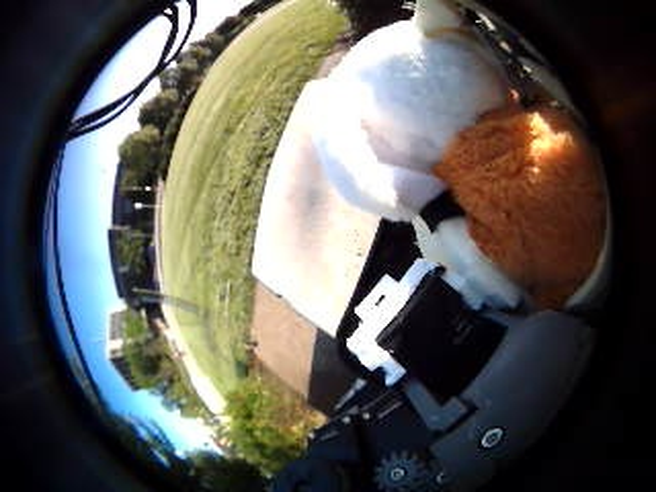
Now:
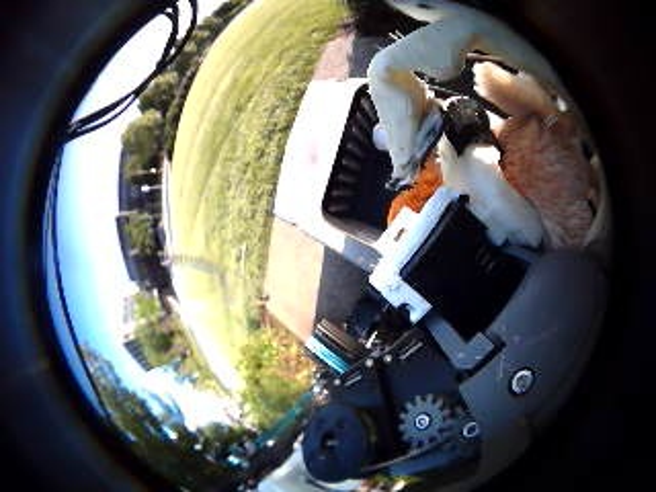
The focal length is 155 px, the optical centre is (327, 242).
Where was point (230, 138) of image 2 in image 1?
[218, 163]
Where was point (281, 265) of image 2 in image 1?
[270, 312]
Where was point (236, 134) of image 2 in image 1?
[224, 158]
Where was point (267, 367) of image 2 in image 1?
[258, 418]
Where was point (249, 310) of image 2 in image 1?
[236, 353]
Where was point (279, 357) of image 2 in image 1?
[272, 408]
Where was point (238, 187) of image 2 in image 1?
[223, 218]
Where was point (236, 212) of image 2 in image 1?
[221, 245]
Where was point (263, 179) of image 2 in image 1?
[249, 211]
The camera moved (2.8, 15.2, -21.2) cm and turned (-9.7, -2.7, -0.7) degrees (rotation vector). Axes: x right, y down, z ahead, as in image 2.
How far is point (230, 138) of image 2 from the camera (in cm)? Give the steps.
In image 1: (218, 163)
Lens distortion: too large to triangulate
Estimated depth ≈ 173.2 cm
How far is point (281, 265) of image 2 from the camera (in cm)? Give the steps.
In image 1: (270, 312)
Lens distortion: too large to triangulate
Estimated depth ≈ 157.6 cm
